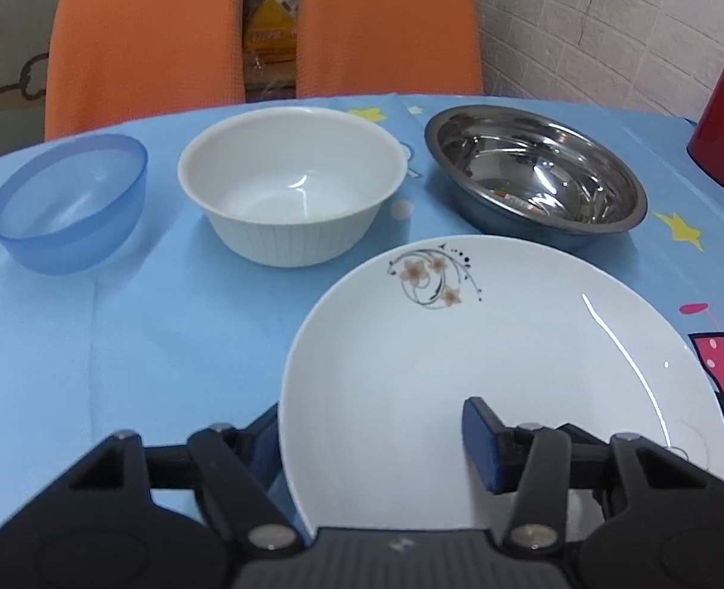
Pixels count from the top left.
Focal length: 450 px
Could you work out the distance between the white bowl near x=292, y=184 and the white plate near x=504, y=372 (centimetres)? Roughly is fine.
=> 17 centimetres
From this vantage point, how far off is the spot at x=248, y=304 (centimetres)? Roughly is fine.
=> 20 centimetres
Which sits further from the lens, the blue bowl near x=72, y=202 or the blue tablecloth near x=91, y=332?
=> The blue bowl
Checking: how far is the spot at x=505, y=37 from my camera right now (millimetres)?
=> 875 millimetres
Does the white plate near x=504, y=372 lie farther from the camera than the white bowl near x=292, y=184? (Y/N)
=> N
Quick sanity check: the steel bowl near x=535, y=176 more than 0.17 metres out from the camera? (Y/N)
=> Y
